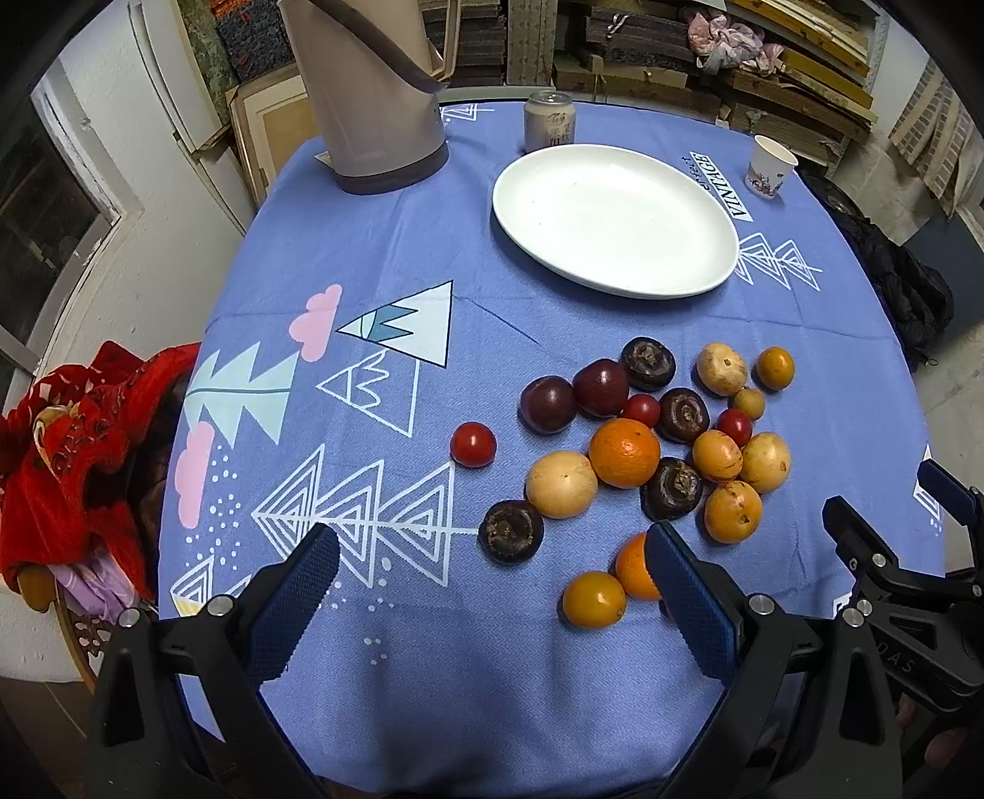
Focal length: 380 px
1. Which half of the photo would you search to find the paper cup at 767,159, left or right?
right
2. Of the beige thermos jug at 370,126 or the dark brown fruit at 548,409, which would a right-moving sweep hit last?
the dark brown fruit
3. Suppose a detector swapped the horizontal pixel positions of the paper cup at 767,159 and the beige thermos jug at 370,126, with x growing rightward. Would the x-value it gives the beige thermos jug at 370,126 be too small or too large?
too large
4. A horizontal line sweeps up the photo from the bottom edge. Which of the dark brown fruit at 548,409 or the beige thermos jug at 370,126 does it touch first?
the dark brown fruit
